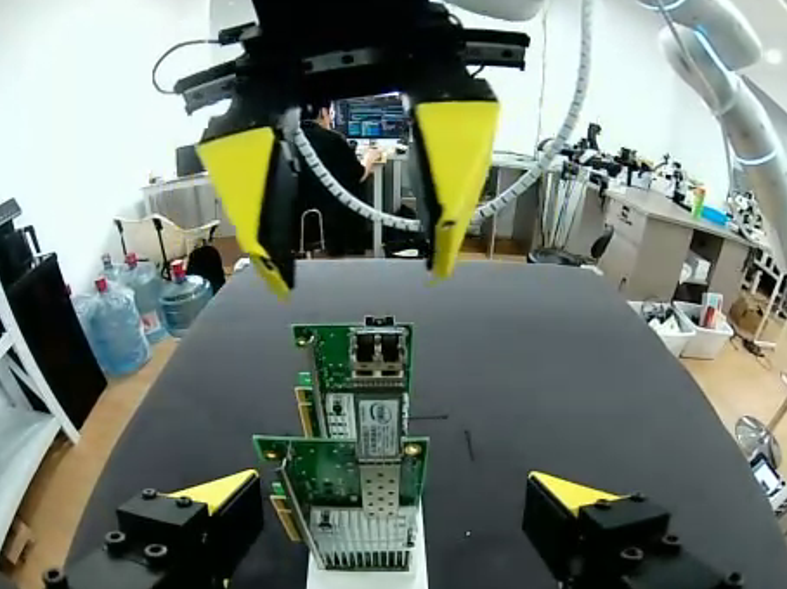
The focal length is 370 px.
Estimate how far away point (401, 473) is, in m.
0.137
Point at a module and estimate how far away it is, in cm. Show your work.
Location: (349, 484)
Edges: (255, 443), (427, 443)
Size in the image = 427 - 255 = 172 px
True size ≈ 6.6 cm
Distance = focal length * true size / size in the image = 370 * 6.6 / 172 = 14.2 cm
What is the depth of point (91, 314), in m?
1.281
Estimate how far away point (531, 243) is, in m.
2.605
